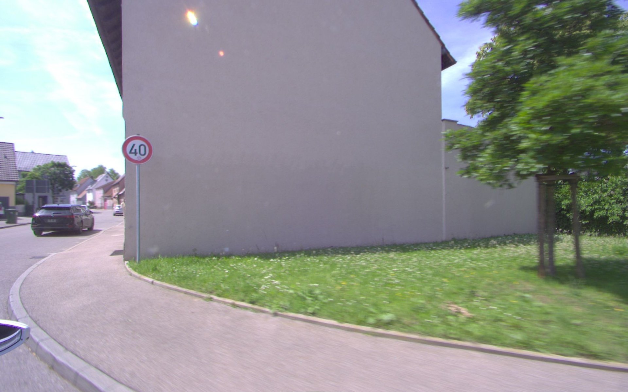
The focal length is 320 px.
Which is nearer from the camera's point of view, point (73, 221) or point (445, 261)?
point (445, 261)

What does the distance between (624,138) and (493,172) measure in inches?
61.0

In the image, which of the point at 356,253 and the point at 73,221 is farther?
the point at 73,221

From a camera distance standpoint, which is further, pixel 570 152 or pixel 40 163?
pixel 40 163

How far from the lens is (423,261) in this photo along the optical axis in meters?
6.80

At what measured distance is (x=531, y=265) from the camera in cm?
645

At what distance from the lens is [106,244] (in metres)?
11.1

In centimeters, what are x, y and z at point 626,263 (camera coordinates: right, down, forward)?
(600, 114, 618)

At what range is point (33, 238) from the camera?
524 inches

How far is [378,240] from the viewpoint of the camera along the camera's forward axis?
34.2 ft

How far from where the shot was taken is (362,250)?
353 inches

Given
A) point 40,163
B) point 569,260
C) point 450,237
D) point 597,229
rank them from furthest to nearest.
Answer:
point 40,163
point 597,229
point 450,237
point 569,260

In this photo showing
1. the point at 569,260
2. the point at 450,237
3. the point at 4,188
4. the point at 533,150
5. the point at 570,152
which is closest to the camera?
the point at 533,150

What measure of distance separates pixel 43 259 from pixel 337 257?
7363 mm

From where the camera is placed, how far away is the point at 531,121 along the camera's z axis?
4471mm

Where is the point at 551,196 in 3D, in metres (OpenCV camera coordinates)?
(3.91, -0.09, 5.30)

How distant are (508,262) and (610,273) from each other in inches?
59.0

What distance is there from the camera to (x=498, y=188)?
514 centimetres

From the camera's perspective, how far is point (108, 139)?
6670mm

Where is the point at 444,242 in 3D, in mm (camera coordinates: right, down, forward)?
(4692, 1402, 11640)

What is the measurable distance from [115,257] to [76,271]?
148 cm

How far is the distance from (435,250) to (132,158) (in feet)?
25.3

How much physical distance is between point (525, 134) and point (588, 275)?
9.67 feet
